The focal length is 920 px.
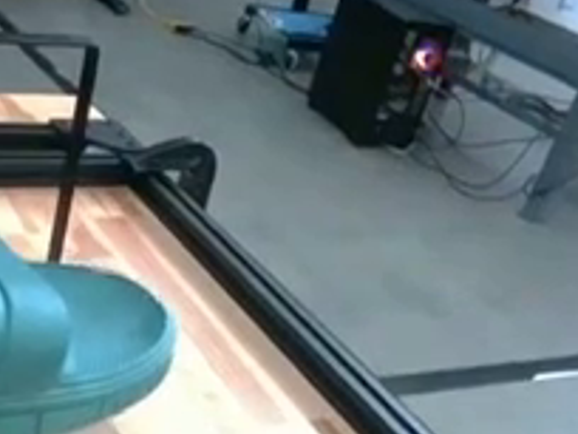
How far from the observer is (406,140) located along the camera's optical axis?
12.462 feet

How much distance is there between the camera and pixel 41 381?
1.008 feet

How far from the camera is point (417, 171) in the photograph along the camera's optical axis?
3642mm

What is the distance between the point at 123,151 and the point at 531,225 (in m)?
2.897

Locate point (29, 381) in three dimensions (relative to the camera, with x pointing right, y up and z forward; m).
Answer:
(-0.088, -0.056, 0.304)

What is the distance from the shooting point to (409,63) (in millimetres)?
3629

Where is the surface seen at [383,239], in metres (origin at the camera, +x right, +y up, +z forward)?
(0.271, -0.075, 2.996)

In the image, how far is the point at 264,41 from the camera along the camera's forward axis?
445.4 cm

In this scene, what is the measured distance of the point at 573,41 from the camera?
3.511m

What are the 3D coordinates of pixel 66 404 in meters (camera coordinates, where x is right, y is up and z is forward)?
(-0.078, -0.066, 0.318)

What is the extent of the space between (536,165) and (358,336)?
1690mm

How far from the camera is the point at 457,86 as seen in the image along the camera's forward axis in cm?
384.5

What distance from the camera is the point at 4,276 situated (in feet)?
1.011

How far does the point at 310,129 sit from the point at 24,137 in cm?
308.8

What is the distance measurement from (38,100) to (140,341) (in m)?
0.509

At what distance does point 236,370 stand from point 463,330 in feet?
7.078

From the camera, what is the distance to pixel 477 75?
381.0 centimetres

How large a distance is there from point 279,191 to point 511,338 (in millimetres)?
882
